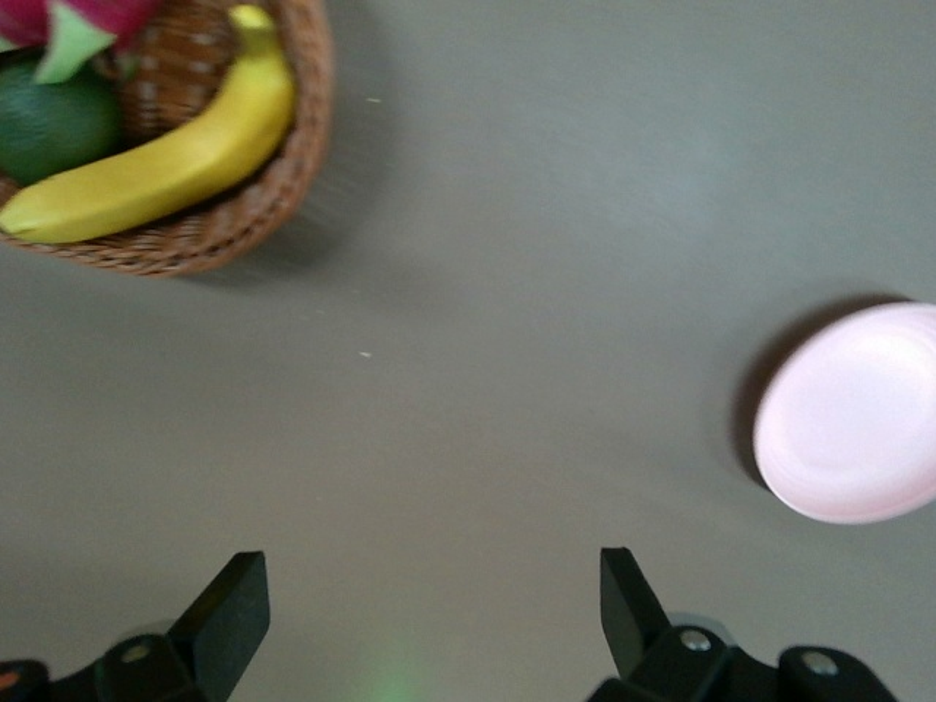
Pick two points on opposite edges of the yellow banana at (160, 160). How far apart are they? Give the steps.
Actual size ≈ 17.6 cm
Endpoints: (64, 244), (284, 55)
Apparent size = sqrt((284 - 64)^2 + (244 - 55)^2) = 290 px
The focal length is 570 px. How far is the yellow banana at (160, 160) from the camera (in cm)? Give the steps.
Distance from the camera = focal length * actual size / apparent size = 570 * 17.6 / 290 = 34.6 cm
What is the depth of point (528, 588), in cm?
53.9
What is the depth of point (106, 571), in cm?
51.8
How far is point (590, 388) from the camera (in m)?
0.46
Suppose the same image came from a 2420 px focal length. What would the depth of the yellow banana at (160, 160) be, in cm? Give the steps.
Distance from the camera = focal length * actual size / apparent size = 2420 * 17.6 / 290 = 146.9 cm
